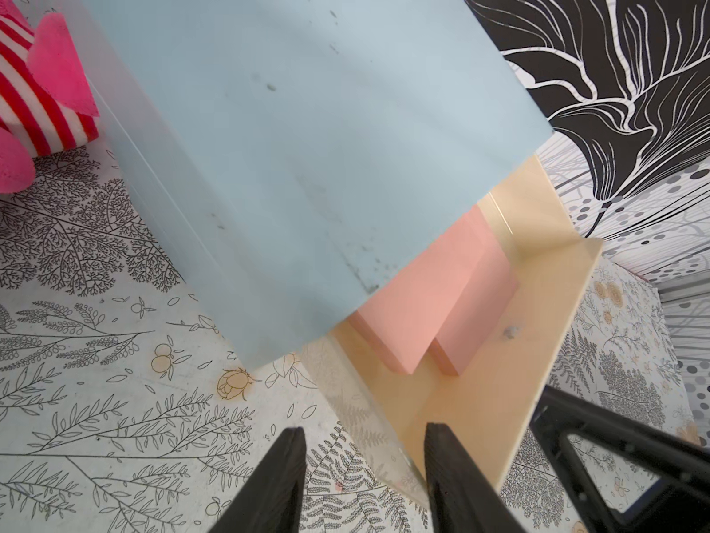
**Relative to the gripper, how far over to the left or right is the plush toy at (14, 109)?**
17.2 cm to the left.

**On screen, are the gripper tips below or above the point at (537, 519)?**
Above.

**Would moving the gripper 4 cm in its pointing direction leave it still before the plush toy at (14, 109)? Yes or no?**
Yes.

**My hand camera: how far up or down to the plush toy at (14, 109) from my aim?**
8.6 cm up.

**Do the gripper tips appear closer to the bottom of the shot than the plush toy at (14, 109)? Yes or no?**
Yes.

